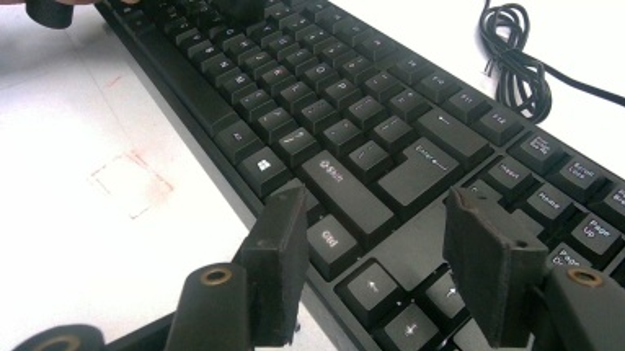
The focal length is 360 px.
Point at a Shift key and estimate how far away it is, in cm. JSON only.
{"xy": [366, 216], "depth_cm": 14.0}
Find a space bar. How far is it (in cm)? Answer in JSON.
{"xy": [204, 103], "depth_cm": 18.5}
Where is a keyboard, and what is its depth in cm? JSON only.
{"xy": [310, 103], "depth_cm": 18.3}
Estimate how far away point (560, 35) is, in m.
0.25
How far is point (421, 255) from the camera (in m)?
0.13
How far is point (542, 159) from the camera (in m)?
0.15
